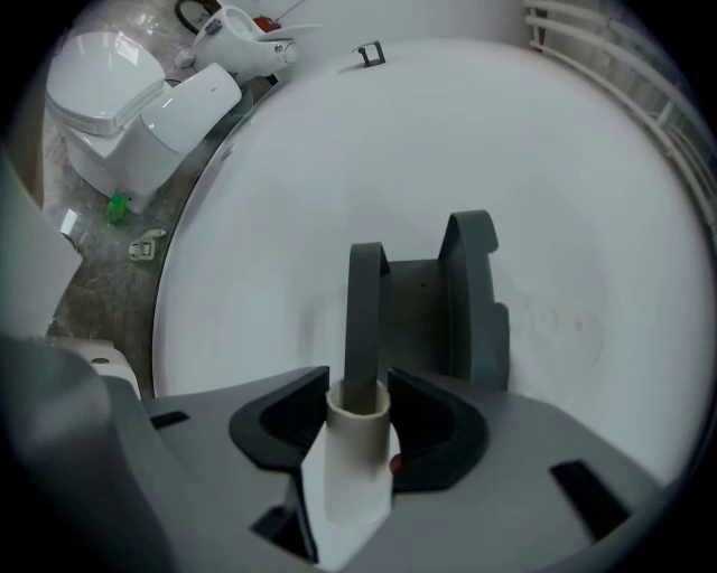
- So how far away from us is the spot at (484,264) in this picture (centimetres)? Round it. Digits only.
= 7
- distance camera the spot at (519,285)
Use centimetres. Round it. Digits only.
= 13
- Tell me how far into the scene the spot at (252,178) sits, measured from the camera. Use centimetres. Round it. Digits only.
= 33
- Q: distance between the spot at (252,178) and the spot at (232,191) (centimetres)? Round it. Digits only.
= 8
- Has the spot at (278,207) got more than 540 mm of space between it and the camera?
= Nope.
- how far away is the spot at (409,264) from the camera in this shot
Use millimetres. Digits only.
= 169
